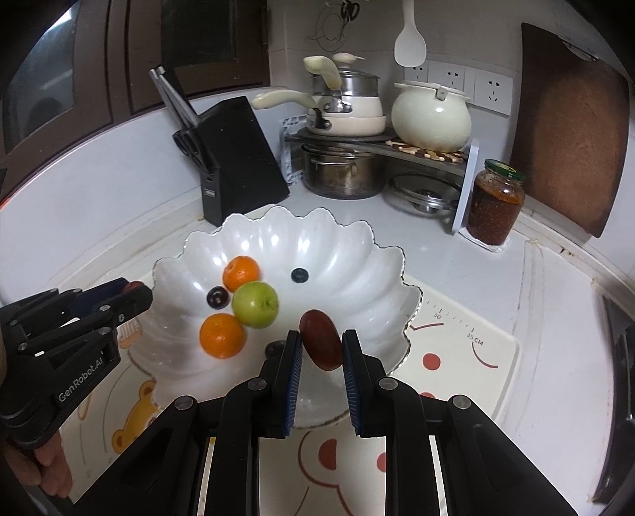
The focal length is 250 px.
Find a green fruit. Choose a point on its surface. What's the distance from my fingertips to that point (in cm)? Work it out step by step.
Where the fingertips would meet: at (323, 340), depth ≈ 12.9 cm
Green fruit: at (254, 301), depth ≈ 23.1 cm
Ahead = object depth - fingertip depth = 23.1 - 12.9 = 10.2 cm
Right of the fingertips ≈ -6.6 cm
Down from the fingertips ≈ -0.9 cm
Total distance = √(ahead² + right² + down²) = √(10.2² + (-6.6)² + (-0.9)²) = 12.2 cm
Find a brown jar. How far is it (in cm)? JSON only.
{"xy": [497, 194], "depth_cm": 31.5}
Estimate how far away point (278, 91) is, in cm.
30.4
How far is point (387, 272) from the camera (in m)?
0.255
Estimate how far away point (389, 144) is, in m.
0.401
